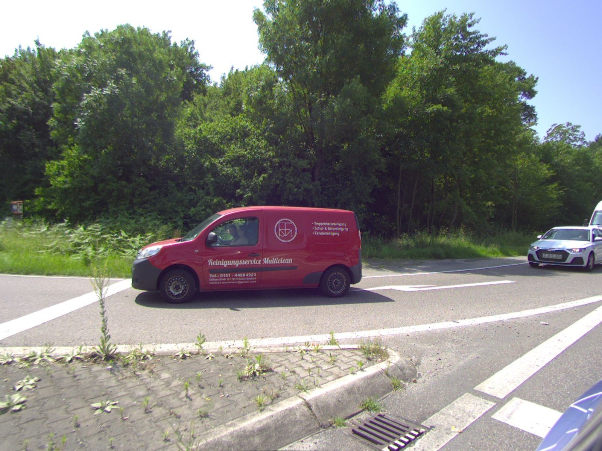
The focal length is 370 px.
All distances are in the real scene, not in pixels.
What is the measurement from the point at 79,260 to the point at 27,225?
8.65 m

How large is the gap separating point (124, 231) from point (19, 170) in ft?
43.0

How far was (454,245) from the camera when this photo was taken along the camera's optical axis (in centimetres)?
1693

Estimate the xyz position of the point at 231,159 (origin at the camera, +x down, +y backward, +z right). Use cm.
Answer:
(-306, -1774, -333)

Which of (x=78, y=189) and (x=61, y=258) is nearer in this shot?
(x=61, y=258)

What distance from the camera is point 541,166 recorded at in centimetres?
4144

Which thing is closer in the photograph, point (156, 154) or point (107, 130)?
point (107, 130)

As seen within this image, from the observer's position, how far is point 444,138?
74.6 feet

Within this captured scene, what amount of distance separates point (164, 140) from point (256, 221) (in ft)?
35.2

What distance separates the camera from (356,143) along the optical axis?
16.5 m

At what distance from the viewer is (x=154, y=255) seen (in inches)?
260

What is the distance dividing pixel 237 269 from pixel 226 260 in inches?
10.2

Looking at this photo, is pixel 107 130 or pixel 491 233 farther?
pixel 491 233

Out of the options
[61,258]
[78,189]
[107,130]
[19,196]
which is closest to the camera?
[61,258]

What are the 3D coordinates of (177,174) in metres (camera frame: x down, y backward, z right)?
(-2.49, -18.80, -6.31)

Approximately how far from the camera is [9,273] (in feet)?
30.5

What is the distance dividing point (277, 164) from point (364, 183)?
438 centimetres

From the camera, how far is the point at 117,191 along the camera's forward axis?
1476cm

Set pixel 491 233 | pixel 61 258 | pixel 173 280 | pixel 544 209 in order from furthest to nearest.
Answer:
pixel 544 209 > pixel 491 233 > pixel 61 258 > pixel 173 280

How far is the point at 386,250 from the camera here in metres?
15.3

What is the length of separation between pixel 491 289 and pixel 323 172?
10.6 meters

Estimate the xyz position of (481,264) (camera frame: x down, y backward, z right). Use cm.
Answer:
(133, -1379, 647)

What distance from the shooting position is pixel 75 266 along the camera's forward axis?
9.94 metres
